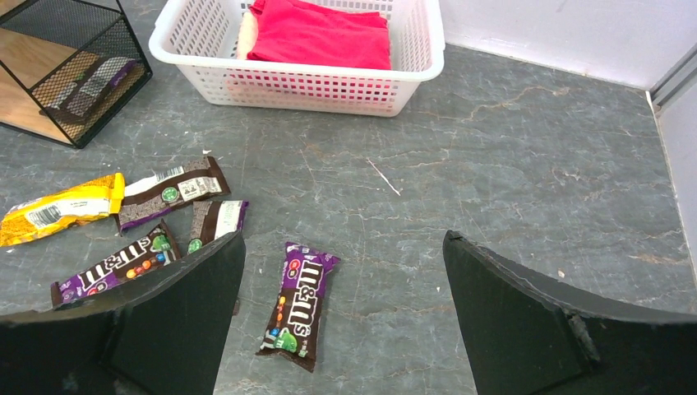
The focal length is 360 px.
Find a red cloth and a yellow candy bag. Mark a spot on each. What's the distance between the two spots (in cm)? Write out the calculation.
Red cloth: pixel (311, 34), depth ≈ 50.8 cm
Yellow candy bag: pixel (85, 203), depth ≈ 37.3 cm
Gap in the image plane ≈ 32.9 cm
Depth gap = 50.8 - 37.3 = 13.5 cm
Total distance = sqrt(gap in the image plane^2 + depth gap^2) = sqrt(32.9^2 + 13.5^2) = 35.6 cm
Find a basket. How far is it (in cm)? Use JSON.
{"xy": [196, 25], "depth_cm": 48.0}
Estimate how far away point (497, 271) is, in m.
0.097
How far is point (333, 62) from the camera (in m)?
0.484
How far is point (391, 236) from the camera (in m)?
0.408
